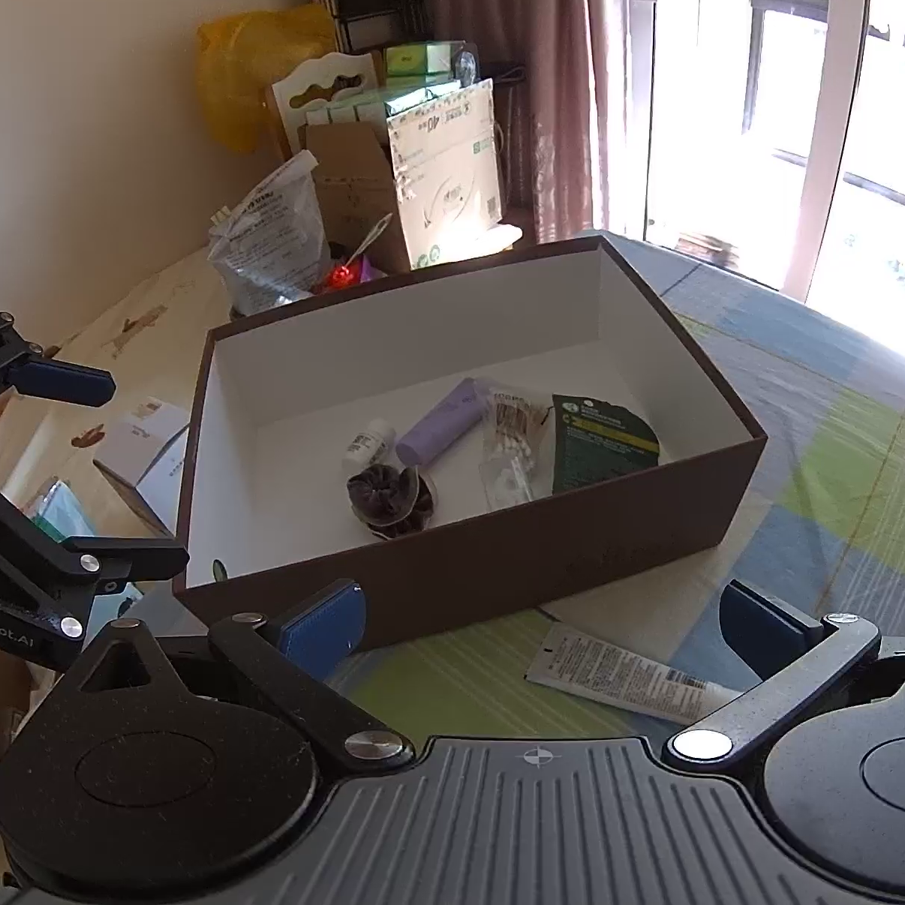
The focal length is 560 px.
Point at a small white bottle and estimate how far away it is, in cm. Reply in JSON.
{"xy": [374, 442], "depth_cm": 43.3}
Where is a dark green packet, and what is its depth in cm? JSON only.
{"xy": [603, 442], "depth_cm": 42.5}
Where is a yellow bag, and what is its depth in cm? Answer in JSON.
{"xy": [245, 52], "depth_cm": 98.9}
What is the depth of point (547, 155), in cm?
141.0
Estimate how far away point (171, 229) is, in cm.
127.2
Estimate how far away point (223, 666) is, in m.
0.076
